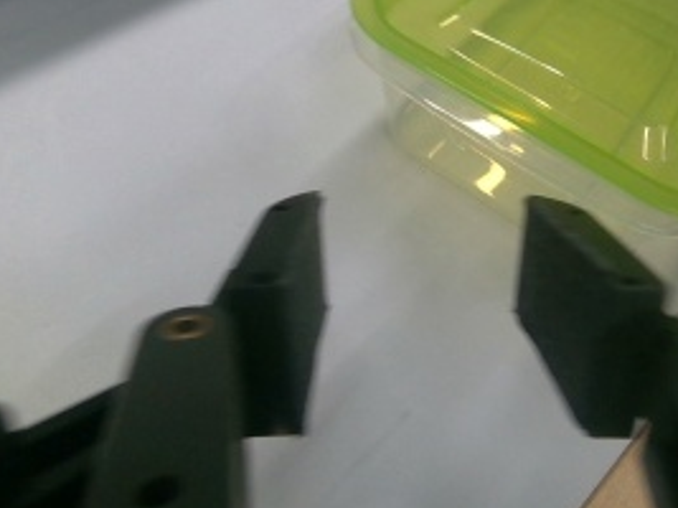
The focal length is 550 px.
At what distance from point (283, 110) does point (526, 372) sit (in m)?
0.113

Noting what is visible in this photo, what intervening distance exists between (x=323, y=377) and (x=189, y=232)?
58 millimetres

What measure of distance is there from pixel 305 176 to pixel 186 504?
13.1cm

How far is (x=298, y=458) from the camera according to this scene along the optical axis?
13.4cm

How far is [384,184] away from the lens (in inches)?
6.83

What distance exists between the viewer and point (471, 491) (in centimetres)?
13.1

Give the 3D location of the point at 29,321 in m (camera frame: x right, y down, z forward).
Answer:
(-0.080, 0.017, 0.149)

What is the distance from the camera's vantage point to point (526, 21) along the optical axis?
21.1 cm

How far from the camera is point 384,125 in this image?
0.185 meters

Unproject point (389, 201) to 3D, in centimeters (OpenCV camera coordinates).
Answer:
(1.6, -1.6, 17.0)

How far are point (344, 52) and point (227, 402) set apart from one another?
0.164 m

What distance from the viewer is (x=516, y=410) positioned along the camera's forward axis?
0.141 m

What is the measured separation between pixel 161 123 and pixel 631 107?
0.538 feet

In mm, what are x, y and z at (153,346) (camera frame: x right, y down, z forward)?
(-24, 12, 75)

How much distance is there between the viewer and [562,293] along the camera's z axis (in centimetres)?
9.0

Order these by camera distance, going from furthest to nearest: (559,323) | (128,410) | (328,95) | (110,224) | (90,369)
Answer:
(328,95) > (110,224) > (90,369) > (559,323) > (128,410)

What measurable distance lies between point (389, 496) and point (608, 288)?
0.080 m

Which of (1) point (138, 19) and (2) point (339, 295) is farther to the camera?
(1) point (138, 19)

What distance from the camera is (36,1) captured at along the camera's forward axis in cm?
20.6

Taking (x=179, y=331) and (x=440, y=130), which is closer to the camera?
(x=179, y=331)

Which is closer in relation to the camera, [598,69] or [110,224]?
[110,224]

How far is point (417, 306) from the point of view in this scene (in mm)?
154

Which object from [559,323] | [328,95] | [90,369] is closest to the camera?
[559,323]
